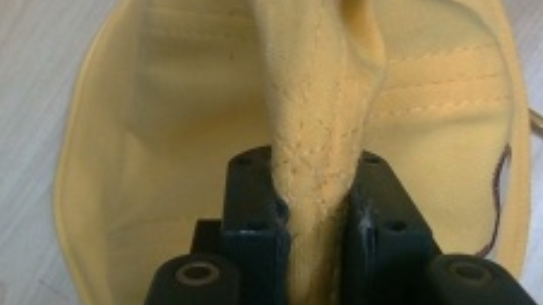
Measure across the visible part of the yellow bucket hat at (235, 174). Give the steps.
Physical size ~ 18.4 cm
Endpoints: (58, 174), (527, 174)
Size in pixels = 527 - 58 = 469 px
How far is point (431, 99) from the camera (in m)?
0.134
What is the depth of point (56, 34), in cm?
22.1
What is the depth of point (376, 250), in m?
0.079
